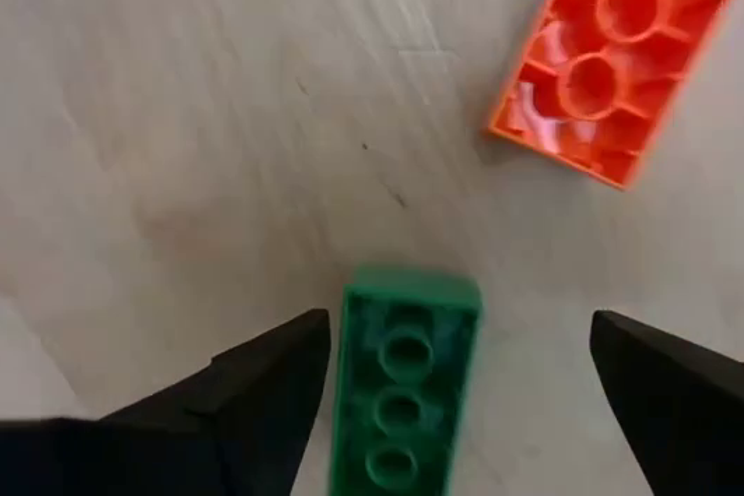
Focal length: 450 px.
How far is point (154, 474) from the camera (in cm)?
4.6
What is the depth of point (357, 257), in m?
0.119
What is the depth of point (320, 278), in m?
0.121
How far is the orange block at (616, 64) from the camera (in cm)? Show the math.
Physical size ≈ 2.9 cm
Edge pixels: (537, 25), (673, 93)
Apparent size = √((673 - 537)² + (93 - 25)²) = 152 px
Distance from the camera = focal length × physical size / apparent size = 450 × 2.9 / 152 = 8.6 cm
